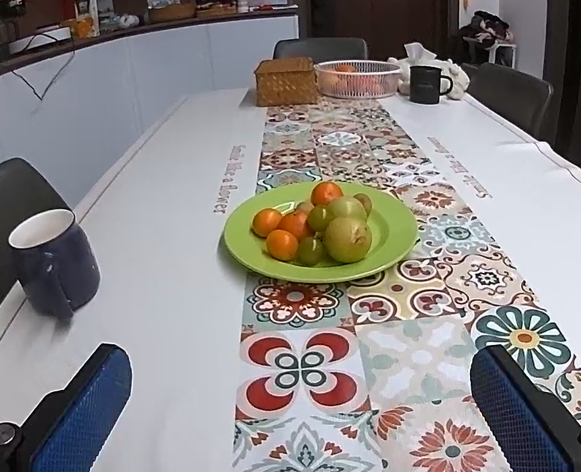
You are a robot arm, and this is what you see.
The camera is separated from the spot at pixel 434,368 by 30.3 cm.
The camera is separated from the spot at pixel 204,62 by 195.2 cm.
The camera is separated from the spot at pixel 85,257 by 38.8 cm.
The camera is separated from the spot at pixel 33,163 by 113.4 cm.
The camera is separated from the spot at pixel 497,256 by 42.1 cm.
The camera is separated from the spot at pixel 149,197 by 60.8 cm.
